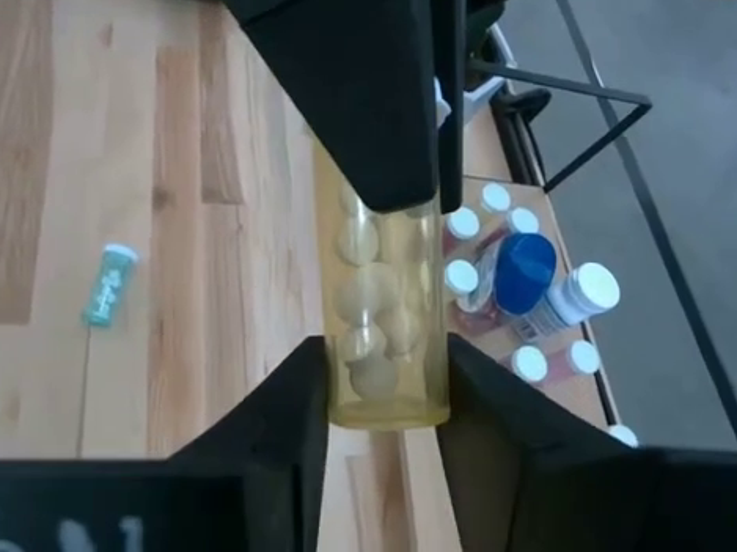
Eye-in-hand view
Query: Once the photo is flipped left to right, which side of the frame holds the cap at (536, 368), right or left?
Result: Left.
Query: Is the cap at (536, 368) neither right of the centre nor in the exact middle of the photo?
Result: No.
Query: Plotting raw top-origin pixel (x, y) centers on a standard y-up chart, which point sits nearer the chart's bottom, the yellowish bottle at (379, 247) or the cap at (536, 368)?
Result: The yellowish bottle.
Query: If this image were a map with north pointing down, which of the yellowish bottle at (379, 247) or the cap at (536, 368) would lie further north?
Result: The cap.
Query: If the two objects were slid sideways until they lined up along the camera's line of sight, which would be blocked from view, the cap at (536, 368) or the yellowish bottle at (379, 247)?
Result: The cap.
